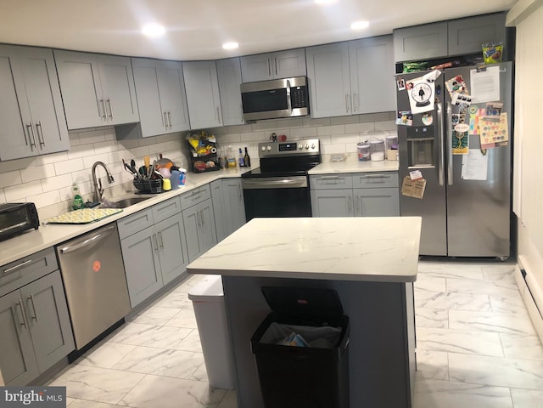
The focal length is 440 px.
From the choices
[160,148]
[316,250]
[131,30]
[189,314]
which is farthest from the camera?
[160,148]

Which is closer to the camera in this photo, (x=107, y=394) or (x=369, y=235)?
(x=369, y=235)

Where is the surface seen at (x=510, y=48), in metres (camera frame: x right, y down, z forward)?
(2.01, -1.31, 3.71)

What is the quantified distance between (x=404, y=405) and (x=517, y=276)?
2.02 metres

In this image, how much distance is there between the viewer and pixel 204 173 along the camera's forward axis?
505cm

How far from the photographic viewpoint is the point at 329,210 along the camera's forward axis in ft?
14.6

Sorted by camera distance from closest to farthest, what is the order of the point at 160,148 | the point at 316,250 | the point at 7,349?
the point at 316,250, the point at 7,349, the point at 160,148

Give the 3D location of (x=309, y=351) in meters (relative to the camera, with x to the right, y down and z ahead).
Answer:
(0.15, 0.59, 1.75)

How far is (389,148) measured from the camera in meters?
4.58

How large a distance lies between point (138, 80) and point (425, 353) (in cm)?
331

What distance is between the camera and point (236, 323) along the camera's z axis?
2.19 m

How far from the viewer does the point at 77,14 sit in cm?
242

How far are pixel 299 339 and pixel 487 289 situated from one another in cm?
223

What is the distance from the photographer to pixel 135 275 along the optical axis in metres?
3.52

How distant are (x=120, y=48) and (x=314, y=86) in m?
1.95

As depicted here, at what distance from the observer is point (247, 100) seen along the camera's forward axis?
15.8ft

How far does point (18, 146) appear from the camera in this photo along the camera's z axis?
2.91m

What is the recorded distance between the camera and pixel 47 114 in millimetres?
3133

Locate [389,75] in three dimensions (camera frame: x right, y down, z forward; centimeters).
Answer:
(115, -125, 427)

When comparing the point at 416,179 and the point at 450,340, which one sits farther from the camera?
the point at 416,179

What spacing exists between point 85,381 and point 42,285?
667 mm

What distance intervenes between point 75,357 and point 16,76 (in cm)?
194

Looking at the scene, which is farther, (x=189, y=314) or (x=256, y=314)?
(x=189, y=314)
